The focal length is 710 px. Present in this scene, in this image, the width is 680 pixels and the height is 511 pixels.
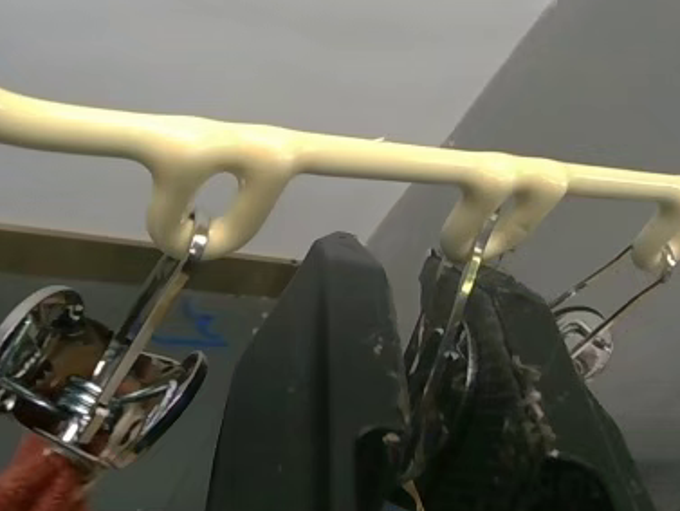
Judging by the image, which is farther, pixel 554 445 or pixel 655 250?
pixel 655 250

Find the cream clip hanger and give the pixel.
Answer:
(51, 121)

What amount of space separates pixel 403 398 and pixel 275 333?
21 mm

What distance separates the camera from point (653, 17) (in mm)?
584

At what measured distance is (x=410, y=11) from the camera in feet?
2.264

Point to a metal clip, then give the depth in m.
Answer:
[441,338], 0.084 m

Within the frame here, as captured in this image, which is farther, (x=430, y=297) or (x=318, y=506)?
(x=430, y=297)

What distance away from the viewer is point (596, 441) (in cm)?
6.6

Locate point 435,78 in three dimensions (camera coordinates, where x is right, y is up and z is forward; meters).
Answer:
(0.104, 0.192, 0.768)

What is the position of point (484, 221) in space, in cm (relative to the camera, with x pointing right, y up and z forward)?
(1.9, 0.4, 9.2)

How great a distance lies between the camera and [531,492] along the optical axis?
6.5cm

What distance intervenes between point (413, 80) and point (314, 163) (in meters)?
0.710

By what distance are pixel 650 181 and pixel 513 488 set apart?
57mm

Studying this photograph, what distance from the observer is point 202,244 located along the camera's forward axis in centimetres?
8.7

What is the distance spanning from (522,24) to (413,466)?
72.3 cm

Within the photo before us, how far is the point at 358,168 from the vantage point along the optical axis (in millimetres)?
83

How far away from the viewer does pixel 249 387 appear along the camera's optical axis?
79 mm

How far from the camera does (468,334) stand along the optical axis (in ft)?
0.263
